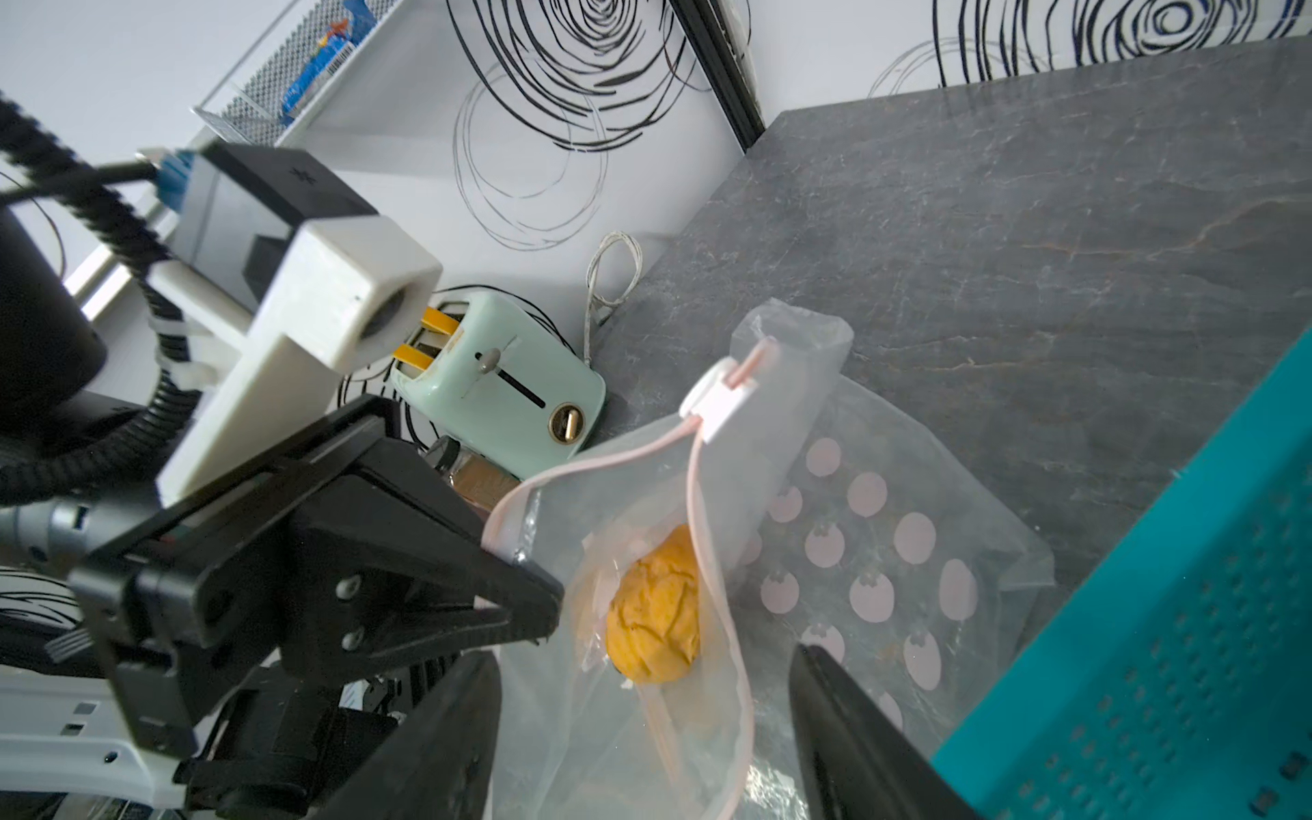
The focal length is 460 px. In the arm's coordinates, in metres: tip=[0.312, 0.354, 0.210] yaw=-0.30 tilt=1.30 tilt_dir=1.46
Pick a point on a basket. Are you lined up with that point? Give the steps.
Basket: at (1150, 710)
Where the gripper would land if lowered straight down: (889, 791)
Error right in the image ≈ 0.092 m
Error up in the image ≈ 0.006 m
Image right, in the arm's axes = (cos(yaw), sin(yaw)) = (cos(-0.30), sin(-0.30)) = (0.955, -0.296)
Image up, in the arm's axes = (-sin(yaw), cos(yaw)) = (0.296, 0.955)
Move = error right × image right + error up × image up = 0.092 × (0.955, -0.296) + 0.006 × (0.296, 0.955) = (0.090, -0.022) m
Target = tip + move = (0.312, 0.354) + (0.090, -0.022) = (0.402, 0.332) m
Length of the move = √(0.090² + (-0.022)²) = 0.093 m
Lined up (within 0.02 m)? 0.093 ≥ 0.02, so no
